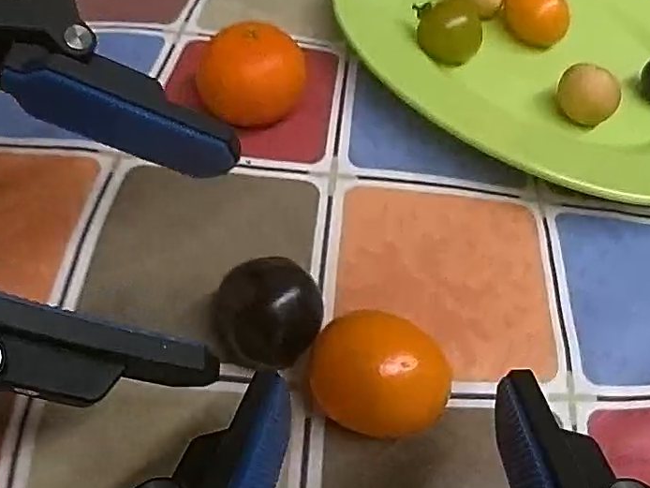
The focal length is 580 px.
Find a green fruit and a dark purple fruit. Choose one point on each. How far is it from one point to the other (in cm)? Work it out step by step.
Green fruit: pixel (449, 33), depth: about 22.9 cm
Dark purple fruit: pixel (267, 303), depth: about 13.9 cm
Offset in the image plane: about 11.3 cm
Depth offset = 22.9 - 13.9 = 9.0 cm
Straight-line distance = sqrt(offset in the image plane^2 + depth offset^2) = sqrt(11.3^2 + 9.0^2) = 14.4 cm
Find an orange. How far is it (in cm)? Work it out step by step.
Pixel: (381, 376)
Opposite edges: (310, 364), (450, 384)
Span in pixels = sqrt((450 - 310)^2 + (384 - 364)^2) = 141 px
Physical span: about 3.4 cm
Distance = focal length * physical span / span in pixels = 580 * 3.4 / 141 = 14.0 cm
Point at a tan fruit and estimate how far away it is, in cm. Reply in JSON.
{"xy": [589, 92], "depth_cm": 22.2}
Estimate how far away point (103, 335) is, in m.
0.096
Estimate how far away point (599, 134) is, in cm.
23.5
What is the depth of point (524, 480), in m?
0.094
